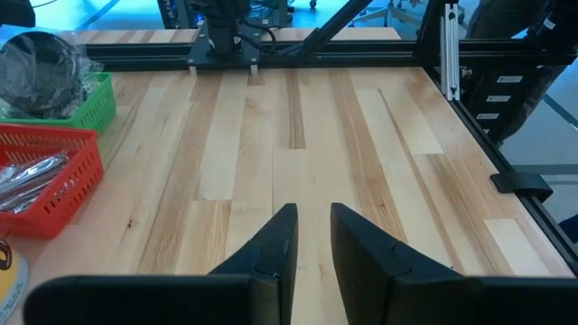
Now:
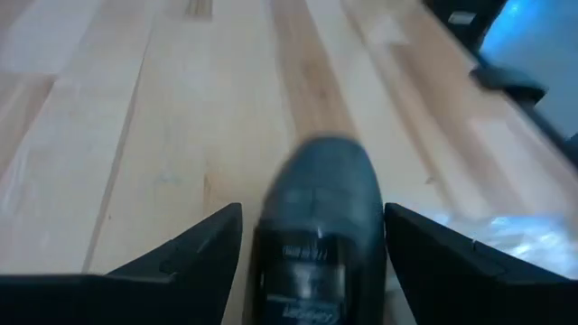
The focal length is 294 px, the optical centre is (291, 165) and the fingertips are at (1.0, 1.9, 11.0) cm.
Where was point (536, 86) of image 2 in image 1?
[542, 187]
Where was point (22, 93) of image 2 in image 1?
[218, 214]
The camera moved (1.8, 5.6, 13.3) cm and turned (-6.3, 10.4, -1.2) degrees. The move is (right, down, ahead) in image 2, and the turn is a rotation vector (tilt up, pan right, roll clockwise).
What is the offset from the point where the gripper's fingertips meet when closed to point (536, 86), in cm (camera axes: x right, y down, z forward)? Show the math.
In image 1: (542, 187)
Lens distortion: small
With the camera's turn undone = (542, 187) rotated by (6.3, -10.4, 1.2) degrees = (461, 158)
Shift in x = 461 - 536 = -75 px
Pixels from centre = 461 - 291 = 170 px
Depth = (focal length * move right - pixels from centre * move ahead) / shift = (294 * 1.8 - 170 * 13.3) / (-75) = (529.2 - 2261) / (-75) = -1731.8 / (-75) = 23.1 cm
Right of the camera ~ 19.6 cm
Down from the camera ~ -6.3 cm
From the fingertips = (right, down, depth) - fingertips = (19.6, -6.3, 23.1) - (1.0, 1.9, 11.0) = (18.6, -8.2, 12.1) cm
Would closing now pinch that exact spot? no
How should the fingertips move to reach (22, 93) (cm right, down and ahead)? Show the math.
In image 1: (218, 214)
Lens distortion: small
With the camera's turn undone = (218, 214) rotated by (6.3, -10.4, 1.2) degrees = (159, 181)
Shift in x = 159 - 22 = 137 px
Pixels from centre = 159 - 291 = -132 px
Depth = (focal length * move right - pixels from centre * move ahead) / shift = (294 * 1.8 - (-132) * 13.3) / 137 = (529.2 - (-1755.6)) / 137 = 2284.8 / 137 = 16.7 cm
Right of the camera ~ -15.5 cm
Down from the camera ~ -4.2 cm
From the fingertips = (right, down, depth) - fingertips = (-15.5, -4.2, 16.7) - (1.0, 1.9, 11.0) = (-16.5, -6.1, 5.7) cm
Would closing now pinch that exact spot? no
